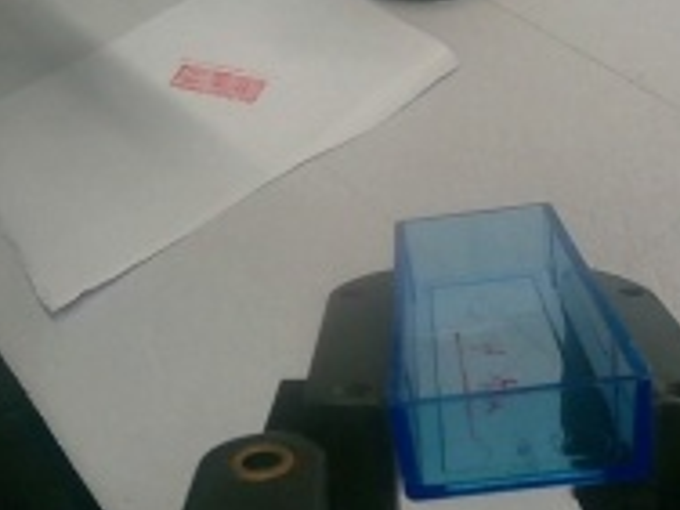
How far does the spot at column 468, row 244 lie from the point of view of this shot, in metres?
Approximately 0.132 m.
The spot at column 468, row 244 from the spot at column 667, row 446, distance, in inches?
Approximately 2.5 in.
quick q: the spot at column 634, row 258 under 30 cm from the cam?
Yes.
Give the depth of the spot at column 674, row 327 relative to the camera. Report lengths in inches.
Approximately 3.4 in.
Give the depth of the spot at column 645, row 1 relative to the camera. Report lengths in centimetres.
Approximately 26.8 cm.
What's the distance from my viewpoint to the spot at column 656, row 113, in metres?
Approximately 0.237 m.
